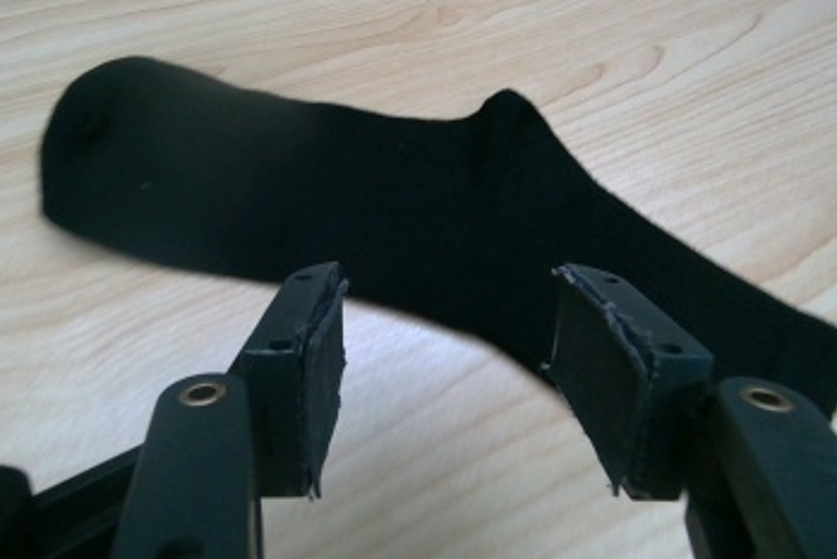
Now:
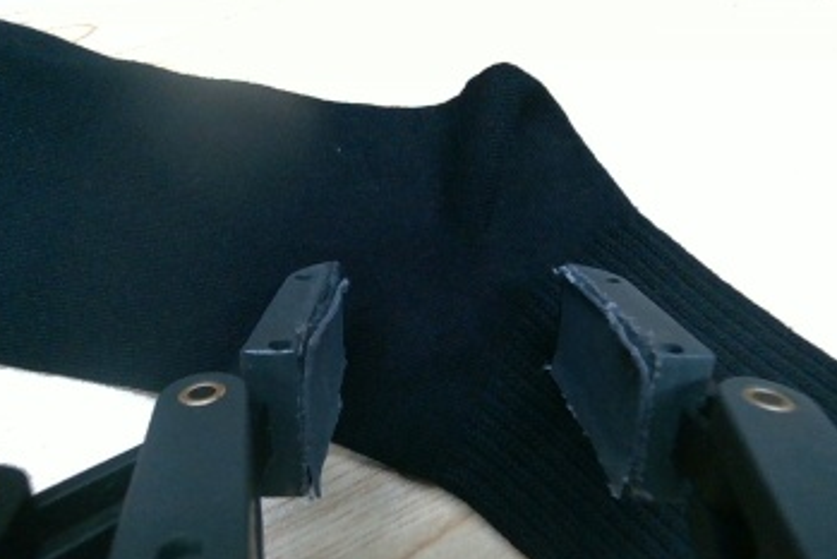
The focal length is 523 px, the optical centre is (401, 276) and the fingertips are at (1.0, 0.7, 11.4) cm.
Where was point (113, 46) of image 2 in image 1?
[242, 79]
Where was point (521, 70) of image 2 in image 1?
[519, 95]
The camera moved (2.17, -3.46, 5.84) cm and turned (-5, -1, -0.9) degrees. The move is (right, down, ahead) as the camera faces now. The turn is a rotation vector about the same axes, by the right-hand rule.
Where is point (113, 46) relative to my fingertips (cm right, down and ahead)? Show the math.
Match in image 1: (242, 79)
Lens distortion: small
Corrected for the turn = (242, 79) rotated by (5, 1, 0.9) degrees = (250, 24)
Disparity in x = 250 - 113 = 137 px
Pixels from centre = 250 - 401 = -151 px
Depth = (focal length * move right - pixels from centre * move ahead) / disparity = (523 * 2.17 - (-151) * 5.84) / 137 = (1134.91 - (-881.84)) / 137 = 2016.75 / 137 = 14.7 cm
Right of the camera = (x - centre x) * depth / focal length = (113 - 401) * 14.7 / 523 = -8.1 cm
Down from the camera = (y - centre y) * depth / focal length = (46 - 276) * 14.7 / 523 = -6.5 cm
From the fingertips = (right, down, depth) - fingertips = (-8.1, -6.5, 14.7) - (1.0, 0.7, 11.4) = (-9.1, -7.2, 3.3) cm
Between the fingers? no
